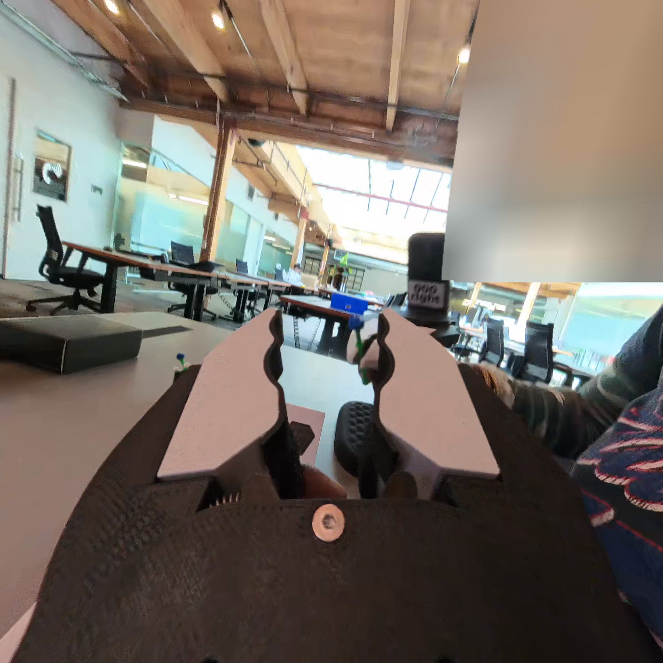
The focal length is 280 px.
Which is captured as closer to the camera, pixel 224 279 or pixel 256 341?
pixel 256 341

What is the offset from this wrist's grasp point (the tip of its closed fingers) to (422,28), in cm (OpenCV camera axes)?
(85.2, -283.7, 247.0)

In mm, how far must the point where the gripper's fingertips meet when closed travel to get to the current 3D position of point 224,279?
3441

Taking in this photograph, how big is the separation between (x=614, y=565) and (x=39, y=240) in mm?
5867

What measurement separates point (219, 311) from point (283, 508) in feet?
16.668

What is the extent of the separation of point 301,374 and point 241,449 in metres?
0.518

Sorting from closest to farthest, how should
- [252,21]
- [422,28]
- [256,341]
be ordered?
1. [256,341]
2. [422,28]
3. [252,21]

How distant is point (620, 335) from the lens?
176.32 inches

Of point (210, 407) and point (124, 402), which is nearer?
point (210, 407)

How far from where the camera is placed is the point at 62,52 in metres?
3.503

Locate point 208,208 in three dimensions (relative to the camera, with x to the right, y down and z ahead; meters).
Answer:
(-1.950, -1.955, 4.418)

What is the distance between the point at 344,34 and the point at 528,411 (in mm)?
4058

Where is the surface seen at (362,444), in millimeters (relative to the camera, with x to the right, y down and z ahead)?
(35, 131, 322)

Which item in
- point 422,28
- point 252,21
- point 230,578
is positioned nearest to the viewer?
point 230,578

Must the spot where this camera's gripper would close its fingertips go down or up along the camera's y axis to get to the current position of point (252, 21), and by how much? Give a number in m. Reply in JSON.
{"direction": "up", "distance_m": 3.337}

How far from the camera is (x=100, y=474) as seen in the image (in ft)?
0.199

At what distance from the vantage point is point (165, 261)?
98.39 inches

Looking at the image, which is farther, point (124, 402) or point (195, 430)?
point (124, 402)

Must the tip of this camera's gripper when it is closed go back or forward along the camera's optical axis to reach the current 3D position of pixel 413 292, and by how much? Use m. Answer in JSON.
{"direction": "forward", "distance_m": 0.166}

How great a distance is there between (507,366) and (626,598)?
354.4 centimetres

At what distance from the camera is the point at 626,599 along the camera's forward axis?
0.501ft

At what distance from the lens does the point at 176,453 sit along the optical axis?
0.213ft

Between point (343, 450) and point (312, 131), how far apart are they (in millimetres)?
4845

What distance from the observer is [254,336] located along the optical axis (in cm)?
10.5

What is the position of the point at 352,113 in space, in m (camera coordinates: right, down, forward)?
(0.291, -3.029, 3.870)

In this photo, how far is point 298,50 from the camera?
3195mm

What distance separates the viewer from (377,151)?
397.2cm
